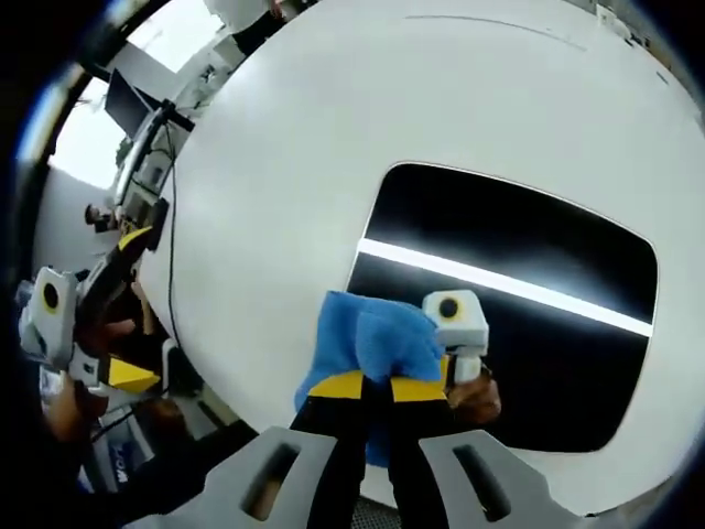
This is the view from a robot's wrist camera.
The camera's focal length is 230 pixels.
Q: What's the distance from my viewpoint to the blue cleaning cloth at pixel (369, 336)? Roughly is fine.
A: That's 4 in.
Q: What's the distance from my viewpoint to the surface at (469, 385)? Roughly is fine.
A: That's 4 in.
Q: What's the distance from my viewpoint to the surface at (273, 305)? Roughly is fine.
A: That's 7 in.
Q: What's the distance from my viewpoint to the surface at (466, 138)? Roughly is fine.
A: That's 6 in.
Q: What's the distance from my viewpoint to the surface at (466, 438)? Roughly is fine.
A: That's 2 in.
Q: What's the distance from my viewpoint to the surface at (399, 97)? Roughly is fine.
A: That's 7 in.
